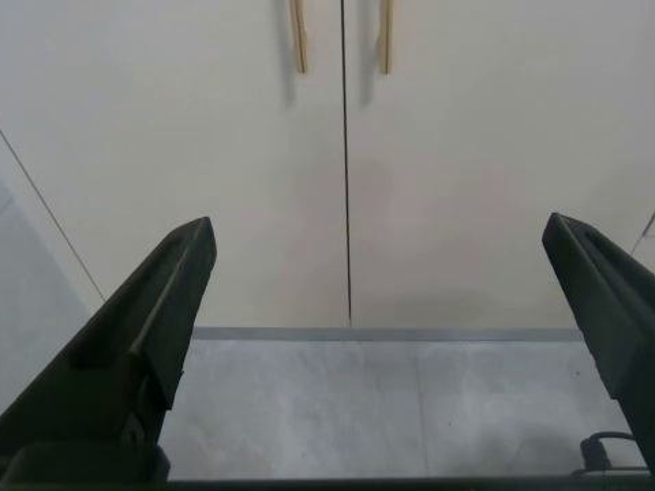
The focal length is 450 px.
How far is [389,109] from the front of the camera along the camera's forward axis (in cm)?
48.7

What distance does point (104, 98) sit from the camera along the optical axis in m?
0.49

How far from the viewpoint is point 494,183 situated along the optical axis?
0.55 metres

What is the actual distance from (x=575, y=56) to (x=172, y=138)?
1.457 feet

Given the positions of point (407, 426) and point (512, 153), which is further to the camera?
point (407, 426)

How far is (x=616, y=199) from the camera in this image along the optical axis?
21.91 inches

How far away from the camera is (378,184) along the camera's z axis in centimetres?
55.5

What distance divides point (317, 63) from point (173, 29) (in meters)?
0.14

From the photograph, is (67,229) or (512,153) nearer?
(512,153)

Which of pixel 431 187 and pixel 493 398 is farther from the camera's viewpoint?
pixel 493 398

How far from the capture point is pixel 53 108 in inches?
19.95

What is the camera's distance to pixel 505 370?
79.5 centimetres

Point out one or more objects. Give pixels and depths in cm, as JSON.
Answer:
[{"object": "double cupboard doors", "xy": [347, 137], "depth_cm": 51.1}]

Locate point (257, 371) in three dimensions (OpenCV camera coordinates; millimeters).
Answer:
(-129, 232, 824)

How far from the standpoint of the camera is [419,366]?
814mm

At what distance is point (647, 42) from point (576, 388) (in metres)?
0.57

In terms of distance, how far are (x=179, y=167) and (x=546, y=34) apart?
42.9 cm

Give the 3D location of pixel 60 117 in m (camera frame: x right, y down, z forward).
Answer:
(-0.301, -0.144, 0.515)
